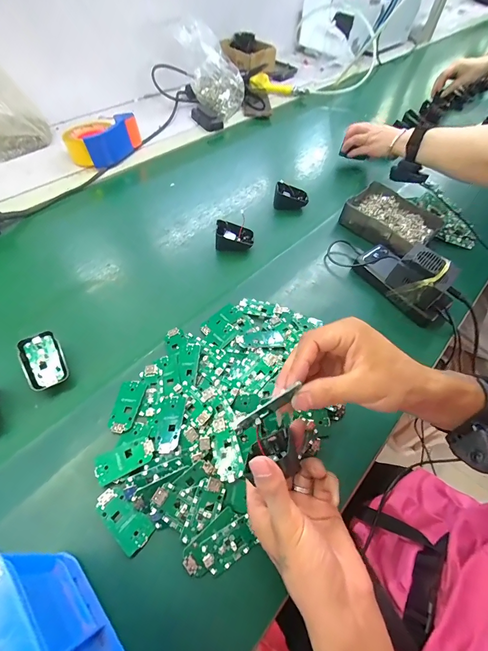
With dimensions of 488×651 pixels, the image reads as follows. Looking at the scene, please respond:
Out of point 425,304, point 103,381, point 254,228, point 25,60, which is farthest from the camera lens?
point 25,60

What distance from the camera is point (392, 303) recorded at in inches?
20.07

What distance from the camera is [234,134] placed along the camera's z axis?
0.94 meters

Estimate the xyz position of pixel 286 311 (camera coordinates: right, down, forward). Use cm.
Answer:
(6.4, -2.1, 47.0)

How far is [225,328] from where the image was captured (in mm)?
433

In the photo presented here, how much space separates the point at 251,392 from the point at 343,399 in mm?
144

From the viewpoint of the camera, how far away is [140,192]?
74.0 cm

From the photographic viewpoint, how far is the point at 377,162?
2.364ft

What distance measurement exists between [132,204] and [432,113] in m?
1.02

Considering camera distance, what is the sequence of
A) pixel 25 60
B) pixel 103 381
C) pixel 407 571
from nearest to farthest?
pixel 407 571
pixel 103 381
pixel 25 60

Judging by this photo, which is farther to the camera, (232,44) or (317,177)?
(232,44)

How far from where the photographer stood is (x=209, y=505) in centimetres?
32.0

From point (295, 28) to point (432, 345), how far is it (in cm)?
136.8

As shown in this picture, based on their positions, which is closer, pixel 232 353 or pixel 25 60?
pixel 232 353

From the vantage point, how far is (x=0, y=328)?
621 millimetres

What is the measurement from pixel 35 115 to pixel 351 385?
34.50 inches

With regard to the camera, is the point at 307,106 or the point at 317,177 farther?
the point at 307,106

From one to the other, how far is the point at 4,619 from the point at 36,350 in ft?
0.93

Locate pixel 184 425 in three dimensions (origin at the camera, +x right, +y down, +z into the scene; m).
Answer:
(-0.067, 0.112, 0.348)

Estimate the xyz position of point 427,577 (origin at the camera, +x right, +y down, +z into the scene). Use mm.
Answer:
(200, 274, 338)

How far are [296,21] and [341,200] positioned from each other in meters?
0.88

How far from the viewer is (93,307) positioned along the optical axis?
30.09 inches

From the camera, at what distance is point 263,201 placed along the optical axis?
64.8cm
